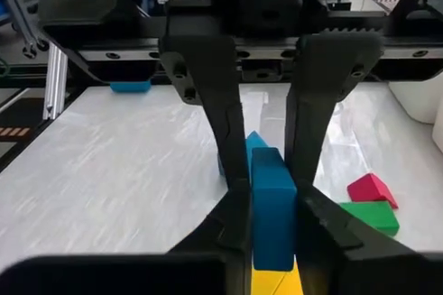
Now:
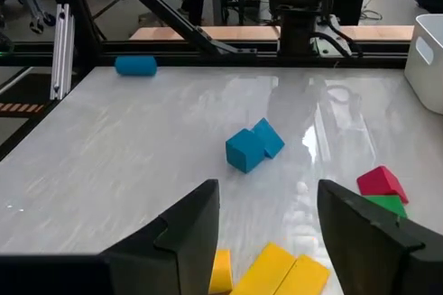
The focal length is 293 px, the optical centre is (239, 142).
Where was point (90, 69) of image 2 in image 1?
[83, 90]
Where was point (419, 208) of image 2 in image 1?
[409, 213]
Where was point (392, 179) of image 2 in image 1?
[380, 186]
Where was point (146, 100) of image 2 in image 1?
[139, 118]
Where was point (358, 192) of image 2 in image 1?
[347, 198]
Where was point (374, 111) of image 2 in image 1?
[362, 122]
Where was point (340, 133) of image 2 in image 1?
[329, 143]
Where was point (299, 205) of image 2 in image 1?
hidden
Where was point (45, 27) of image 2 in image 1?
[38, 52]
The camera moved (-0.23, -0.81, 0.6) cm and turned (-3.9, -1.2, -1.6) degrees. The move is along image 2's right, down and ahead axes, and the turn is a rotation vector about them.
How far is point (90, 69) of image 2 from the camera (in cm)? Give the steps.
Same point in image 1: (83, 90)
Lens distortion: small
With the camera's turn undone = (83, 90) rotated by (3.9, 1.2, 1.6) degrees = (90, 66)
Disparity in y = 66 - 69 = -3 px, too small to triangulate
Estimated depth ~ 52.4 cm
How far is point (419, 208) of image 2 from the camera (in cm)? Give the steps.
Same point in image 1: (409, 213)
Lens distortion: small
With the camera's turn undone = (409, 213) rotated by (3.9, 1.2, 1.6) degrees = (413, 198)
Disparity in y = 198 - 208 = -10 px
Pixels from centre = 198 - 142 = 56 px
Depth = (focal length * move down - pixels from centre * move ahead) / disparity = (293 * (-0.81) - 56 * 0.6) / (-10) = (-237.33 - 33.6) / (-10) = -270.93 / (-10) = 27.1 cm
